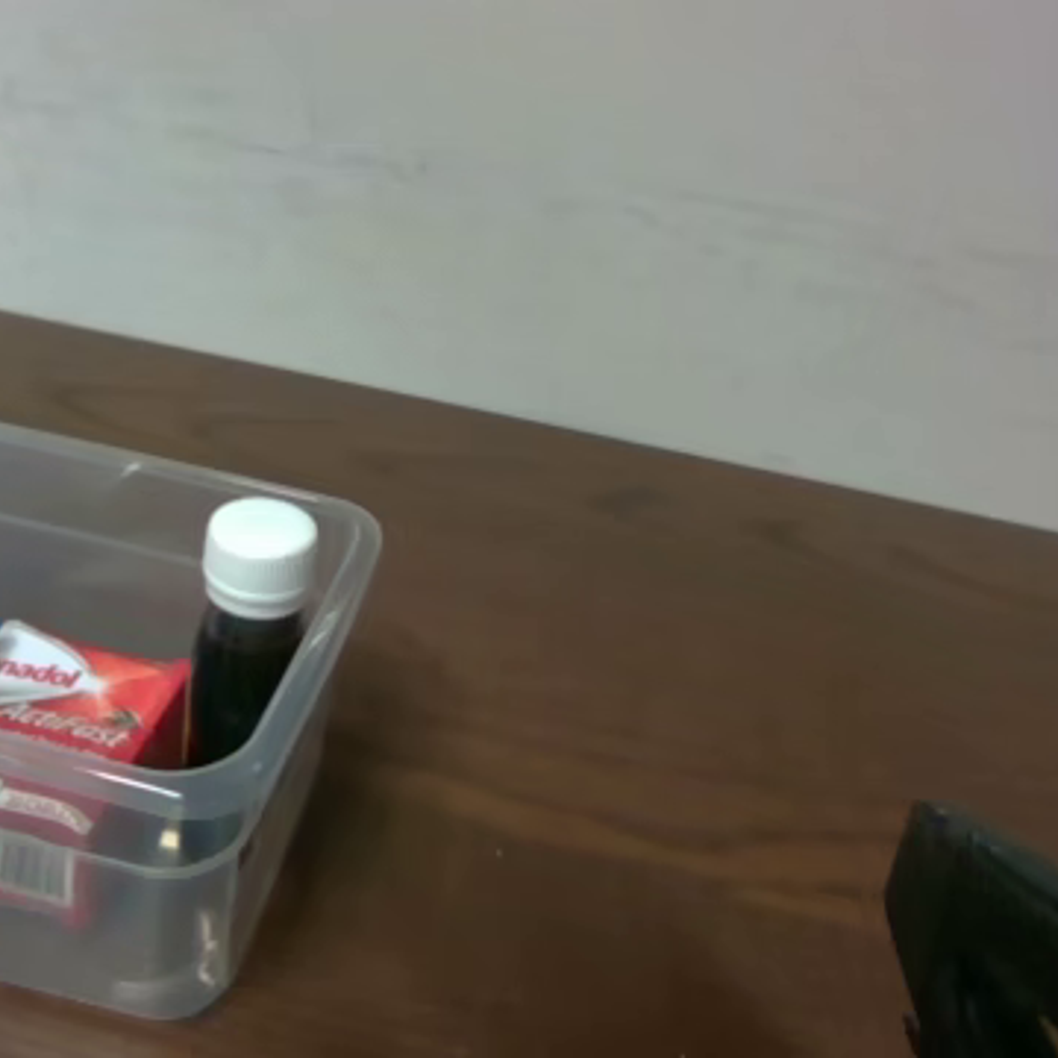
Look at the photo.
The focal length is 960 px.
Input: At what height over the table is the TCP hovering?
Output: 172 mm
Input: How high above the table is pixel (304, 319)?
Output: 41 mm
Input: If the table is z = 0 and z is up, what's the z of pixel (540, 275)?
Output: 96 mm
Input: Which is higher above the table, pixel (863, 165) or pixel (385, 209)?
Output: pixel (863, 165)
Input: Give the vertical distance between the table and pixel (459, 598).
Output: 0 mm
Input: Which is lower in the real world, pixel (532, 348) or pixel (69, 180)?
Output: pixel (532, 348)
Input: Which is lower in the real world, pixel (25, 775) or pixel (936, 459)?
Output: pixel (936, 459)
